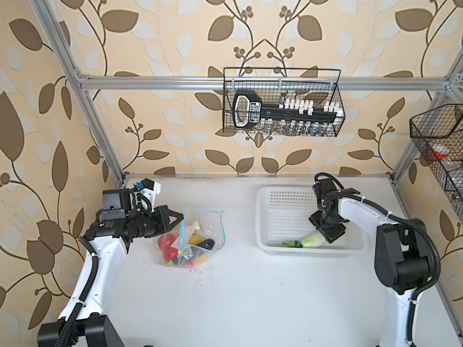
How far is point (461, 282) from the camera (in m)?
0.90
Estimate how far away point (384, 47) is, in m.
0.86
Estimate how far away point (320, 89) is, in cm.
92.9
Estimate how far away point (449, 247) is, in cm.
95.9
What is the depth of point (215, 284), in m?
0.93
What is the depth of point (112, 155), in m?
1.16
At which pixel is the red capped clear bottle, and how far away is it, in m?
(441, 151), 0.818 m
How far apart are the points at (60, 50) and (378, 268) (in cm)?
102.9
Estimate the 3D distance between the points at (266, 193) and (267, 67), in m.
0.41
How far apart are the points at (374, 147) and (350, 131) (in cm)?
14.4
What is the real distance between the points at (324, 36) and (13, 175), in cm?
90.5
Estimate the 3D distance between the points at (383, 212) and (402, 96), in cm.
58.1
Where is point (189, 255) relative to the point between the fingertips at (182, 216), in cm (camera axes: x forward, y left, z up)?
1.9, -1.8, -11.1
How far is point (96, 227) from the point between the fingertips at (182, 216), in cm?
26.1
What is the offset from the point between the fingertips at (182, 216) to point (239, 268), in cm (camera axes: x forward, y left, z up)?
14.9, -16.0, -17.8
